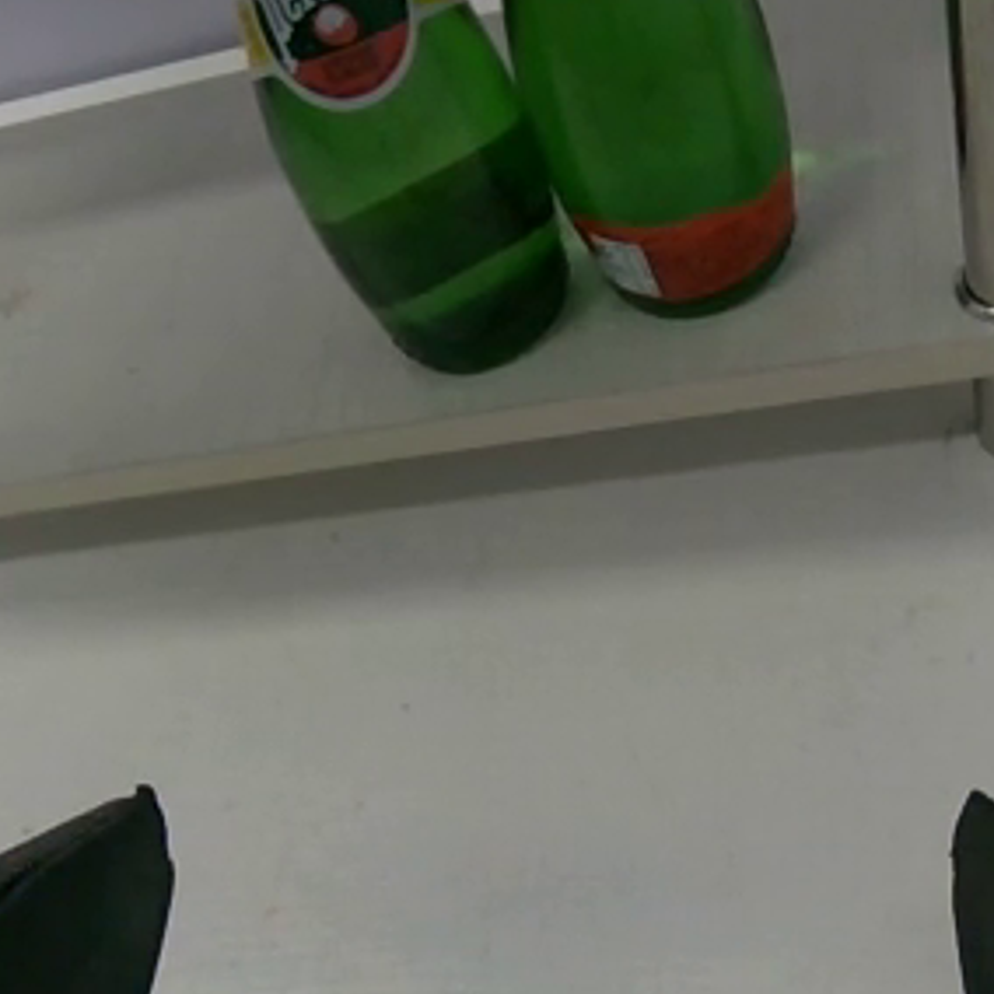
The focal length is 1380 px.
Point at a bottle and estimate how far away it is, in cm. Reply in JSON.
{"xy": [390, 106], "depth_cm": 34.0}
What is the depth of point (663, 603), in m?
0.44
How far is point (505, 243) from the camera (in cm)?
38.2
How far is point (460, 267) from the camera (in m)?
0.38
